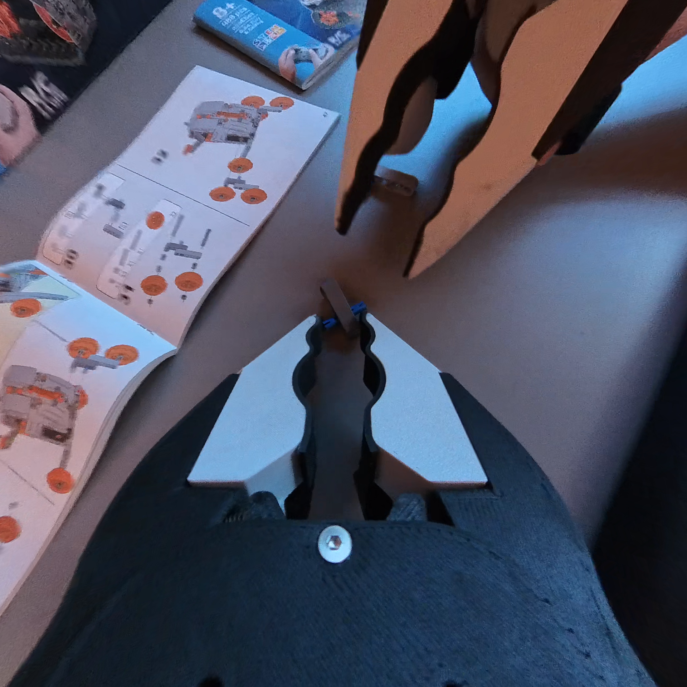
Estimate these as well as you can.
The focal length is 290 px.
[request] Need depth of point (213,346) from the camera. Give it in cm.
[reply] 16.2 centimeters
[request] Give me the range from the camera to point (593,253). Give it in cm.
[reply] 15.2 centimeters
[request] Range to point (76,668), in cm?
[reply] 3.8 centimeters
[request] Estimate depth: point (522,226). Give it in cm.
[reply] 16.0 centimeters
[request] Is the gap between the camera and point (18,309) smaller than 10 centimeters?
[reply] no
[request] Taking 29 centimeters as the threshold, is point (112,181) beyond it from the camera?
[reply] no
